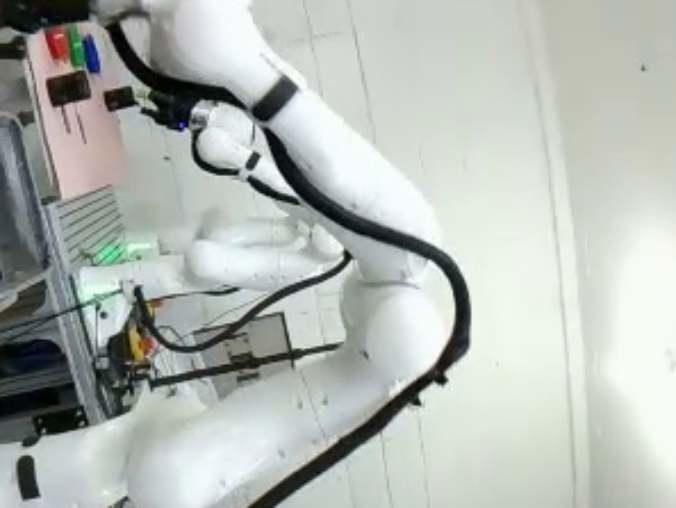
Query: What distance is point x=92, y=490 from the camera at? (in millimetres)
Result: approx. 980 mm
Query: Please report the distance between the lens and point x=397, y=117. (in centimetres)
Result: approx. 366.3 cm
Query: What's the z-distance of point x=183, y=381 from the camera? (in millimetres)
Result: approx. 2883 mm
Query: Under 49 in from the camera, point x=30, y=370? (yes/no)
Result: no
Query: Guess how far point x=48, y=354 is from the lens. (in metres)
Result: approx. 2.554 m
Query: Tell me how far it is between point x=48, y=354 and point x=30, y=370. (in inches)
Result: approx. 3.2 in
